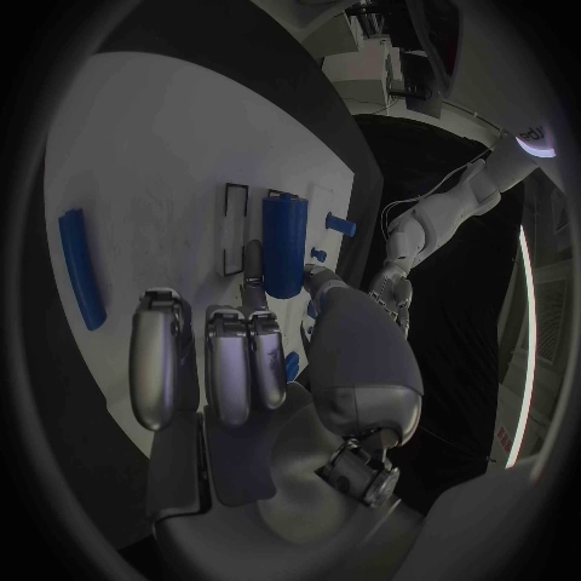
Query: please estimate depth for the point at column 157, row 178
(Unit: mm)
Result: 71 mm from the camera.
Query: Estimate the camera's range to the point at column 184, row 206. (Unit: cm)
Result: Its depth is about 9 cm.
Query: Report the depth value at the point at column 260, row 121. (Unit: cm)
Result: 11 cm.
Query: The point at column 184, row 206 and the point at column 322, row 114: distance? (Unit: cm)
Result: Roughly 19 cm.
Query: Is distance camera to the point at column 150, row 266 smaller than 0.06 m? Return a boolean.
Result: false
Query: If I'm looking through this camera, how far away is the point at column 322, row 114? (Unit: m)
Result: It's roughly 0.16 m from the lens.
